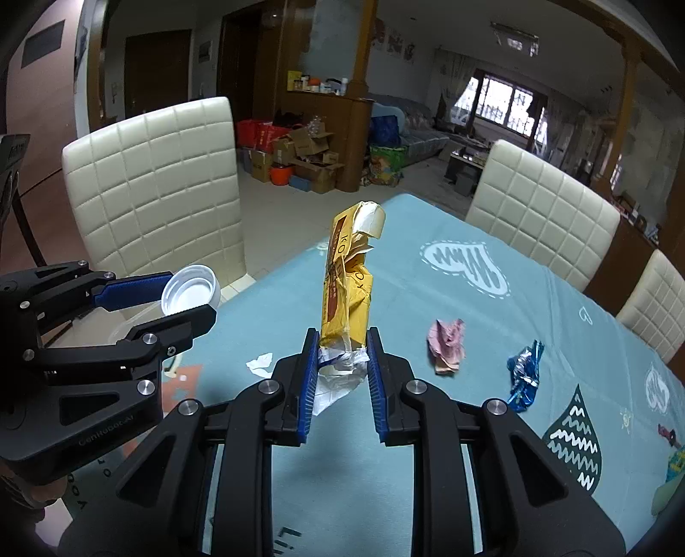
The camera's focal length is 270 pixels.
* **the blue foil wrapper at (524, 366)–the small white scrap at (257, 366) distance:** 11in
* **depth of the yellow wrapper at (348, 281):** 4in
